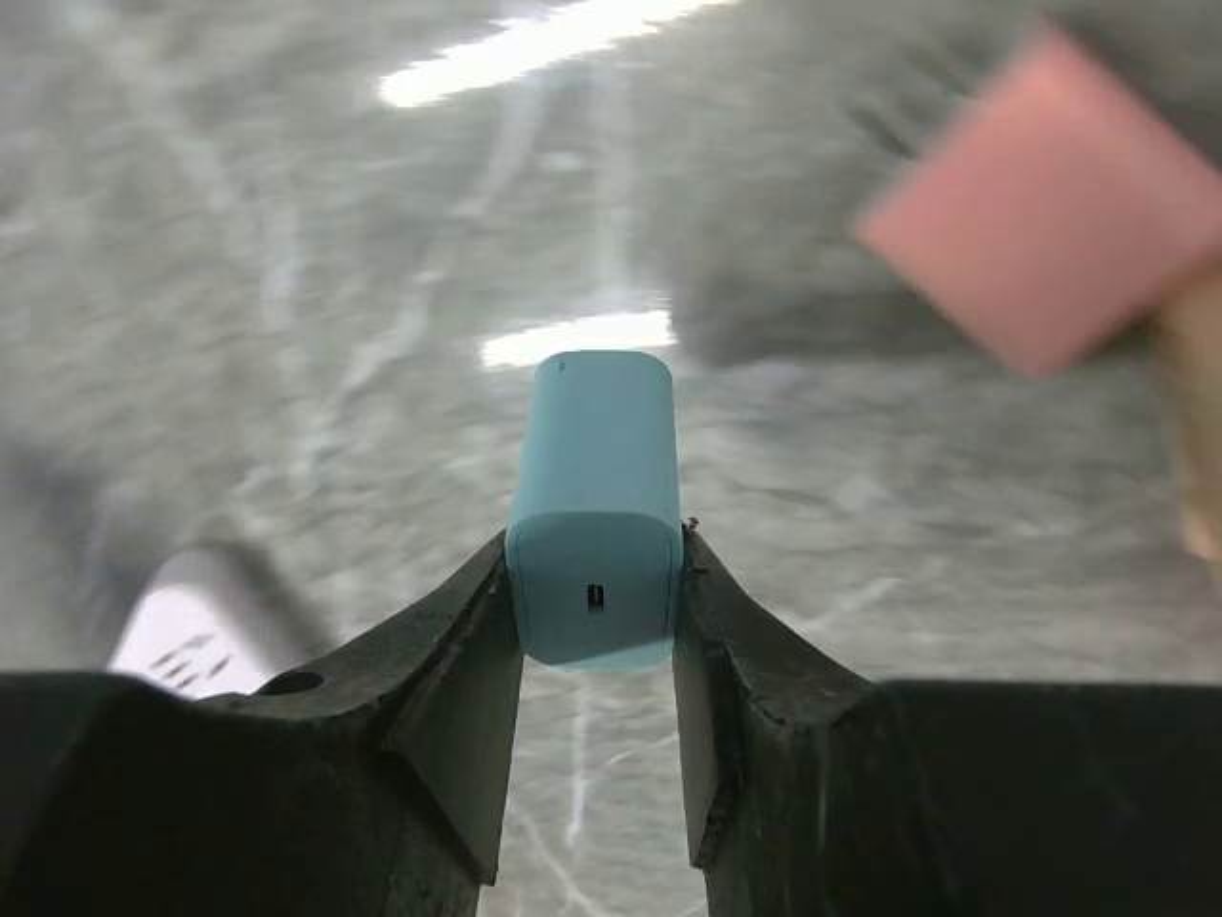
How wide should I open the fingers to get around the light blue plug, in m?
0.027
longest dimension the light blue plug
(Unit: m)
0.060
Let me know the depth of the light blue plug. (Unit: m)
0.121
